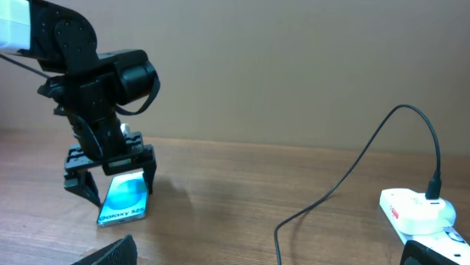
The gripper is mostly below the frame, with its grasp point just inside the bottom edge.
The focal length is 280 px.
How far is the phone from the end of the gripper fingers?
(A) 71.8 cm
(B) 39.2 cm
B
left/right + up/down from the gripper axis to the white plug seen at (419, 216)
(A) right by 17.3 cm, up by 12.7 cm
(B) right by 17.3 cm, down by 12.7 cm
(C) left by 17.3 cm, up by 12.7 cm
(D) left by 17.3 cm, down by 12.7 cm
B
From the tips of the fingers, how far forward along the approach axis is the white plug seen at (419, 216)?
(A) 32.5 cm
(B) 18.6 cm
B
